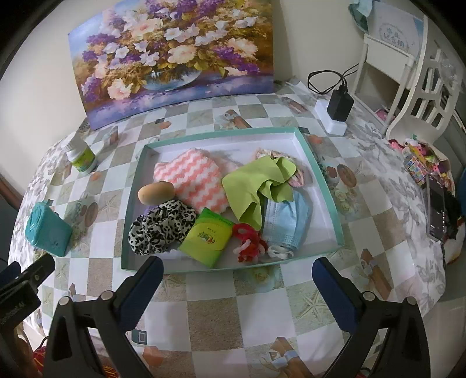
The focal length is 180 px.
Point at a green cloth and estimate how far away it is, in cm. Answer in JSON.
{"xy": [264, 177], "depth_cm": 20.0}
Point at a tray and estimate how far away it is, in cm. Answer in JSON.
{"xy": [238, 144], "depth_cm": 32.0}
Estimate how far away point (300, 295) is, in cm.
19.5
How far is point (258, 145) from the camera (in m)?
0.318
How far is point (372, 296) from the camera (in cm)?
5.8
